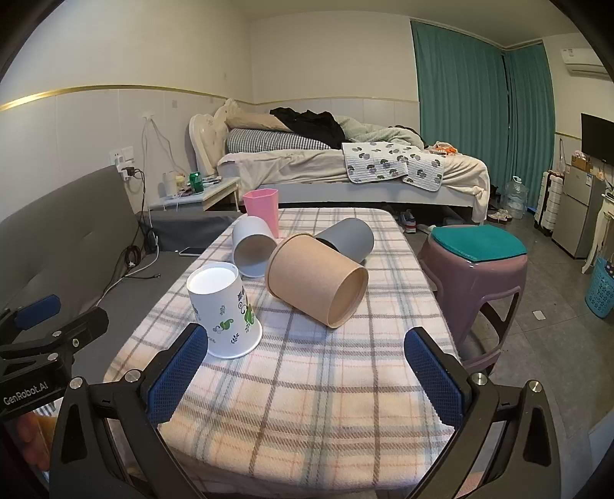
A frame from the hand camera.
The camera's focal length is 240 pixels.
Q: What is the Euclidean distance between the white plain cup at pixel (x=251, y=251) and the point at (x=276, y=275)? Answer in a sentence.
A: In the real scene, the white plain cup at pixel (x=251, y=251) and the point at (x=276, y=275) are separated by 0.111 metres, point to point.
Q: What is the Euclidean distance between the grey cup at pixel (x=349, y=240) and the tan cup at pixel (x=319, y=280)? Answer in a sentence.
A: In the real scene, the grey cup at pixel (x=349, y=240) and the tan cup at pixel (x=319, y=280) are separated by 0.106 metres, point to point.
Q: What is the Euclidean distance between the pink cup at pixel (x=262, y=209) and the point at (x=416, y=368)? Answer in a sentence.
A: In the real scene, the pink cup at pixel (x=262, y=209) and the point at (x=416, y=368) are separated by 0.382 metres, point to point.
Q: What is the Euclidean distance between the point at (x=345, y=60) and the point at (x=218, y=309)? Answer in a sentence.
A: In the real scene, the point at (x=345, y=60) and the point at (x=218, y=309) are separated by 3.134 metres, point to point.
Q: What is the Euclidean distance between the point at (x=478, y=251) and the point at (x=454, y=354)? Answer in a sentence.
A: In the real scene, the point at (x=478, y=251) and the point at (x=454, y=354) are separated by 0.379 metres, point to point.
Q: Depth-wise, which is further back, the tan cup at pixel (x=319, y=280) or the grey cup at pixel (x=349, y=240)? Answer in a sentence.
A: In this photo, of the tan cup at pixel (x=319, y=280) and the grey cup at pixel (x=349, y=240), the more distant one is the grey cup.
